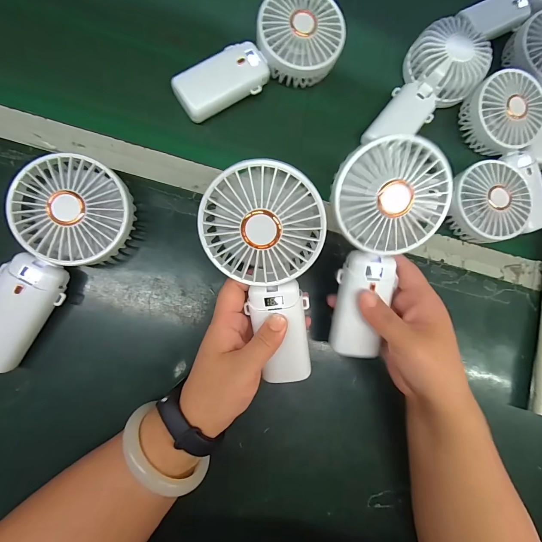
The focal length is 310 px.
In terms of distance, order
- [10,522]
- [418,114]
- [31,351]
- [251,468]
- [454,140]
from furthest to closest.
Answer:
1. [454,140]
2. [418,114]
3. [251,468]
4. [31,351]
5. [10,522]

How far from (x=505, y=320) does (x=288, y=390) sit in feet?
0.87

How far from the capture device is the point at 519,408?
35.6 centimetres

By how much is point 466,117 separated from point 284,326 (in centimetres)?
34.0

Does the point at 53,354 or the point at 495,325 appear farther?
the point at 495,325

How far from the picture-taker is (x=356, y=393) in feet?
1.07

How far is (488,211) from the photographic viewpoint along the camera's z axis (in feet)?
1.09

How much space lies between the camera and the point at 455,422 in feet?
0.78

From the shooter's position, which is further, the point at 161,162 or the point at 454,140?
the point at 454,140

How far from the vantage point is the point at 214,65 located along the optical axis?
0.30 m

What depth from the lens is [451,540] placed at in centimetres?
26.8

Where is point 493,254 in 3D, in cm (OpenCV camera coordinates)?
(26.8, -2.0, 37.1)

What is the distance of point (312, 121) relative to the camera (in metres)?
0.35

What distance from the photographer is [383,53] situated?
0.39 metres

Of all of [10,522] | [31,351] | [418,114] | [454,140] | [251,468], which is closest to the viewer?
[10,522]

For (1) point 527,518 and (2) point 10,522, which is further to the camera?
(1) point 527,518

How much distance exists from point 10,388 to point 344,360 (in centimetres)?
30.6

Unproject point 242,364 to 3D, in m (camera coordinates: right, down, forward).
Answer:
(-0.021, 0.067, 0.222)

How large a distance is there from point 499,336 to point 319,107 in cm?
33.3

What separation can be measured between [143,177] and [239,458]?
0.29 metres

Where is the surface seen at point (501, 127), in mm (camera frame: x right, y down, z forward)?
(261, -163, 349)

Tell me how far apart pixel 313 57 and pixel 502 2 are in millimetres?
275

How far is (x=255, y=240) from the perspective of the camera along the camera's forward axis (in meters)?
0.21
